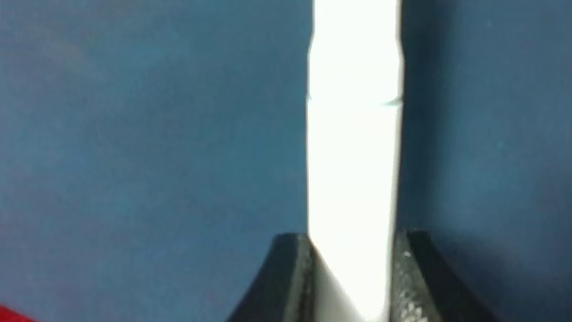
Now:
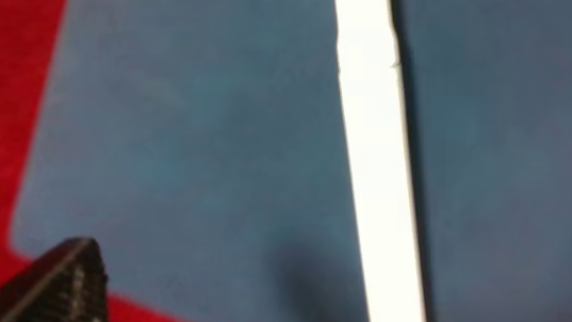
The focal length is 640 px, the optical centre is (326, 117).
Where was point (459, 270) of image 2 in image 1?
hidden
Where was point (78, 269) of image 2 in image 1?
on the gripper
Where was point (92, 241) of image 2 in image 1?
on the gripper
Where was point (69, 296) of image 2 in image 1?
on the gripper
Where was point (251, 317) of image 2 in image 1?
out of view
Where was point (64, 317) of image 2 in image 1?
on the gripper
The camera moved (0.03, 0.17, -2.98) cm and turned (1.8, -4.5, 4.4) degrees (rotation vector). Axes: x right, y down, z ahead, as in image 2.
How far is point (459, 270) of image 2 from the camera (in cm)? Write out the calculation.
Same point in image 1: hidden, so can't triangulate
Depth: about 19.1 cm
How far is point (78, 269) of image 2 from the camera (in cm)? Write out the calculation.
Same point in image 1: it moves with the camera, so can't triangulate
Depth: about 10.7 cm
